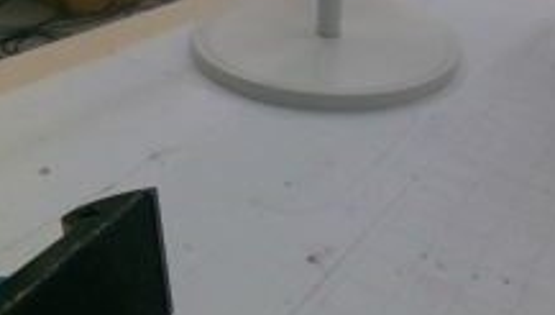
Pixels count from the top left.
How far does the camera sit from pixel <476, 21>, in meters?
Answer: 0.518 meters
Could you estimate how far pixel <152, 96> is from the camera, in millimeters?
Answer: 387 millimeters
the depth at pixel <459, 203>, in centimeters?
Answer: 28.2 centimeters
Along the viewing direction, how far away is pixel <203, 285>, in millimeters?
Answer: 240 millimeters
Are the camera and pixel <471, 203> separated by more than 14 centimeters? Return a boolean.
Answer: True
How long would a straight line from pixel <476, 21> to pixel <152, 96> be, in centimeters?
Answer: 31.7 centimeters
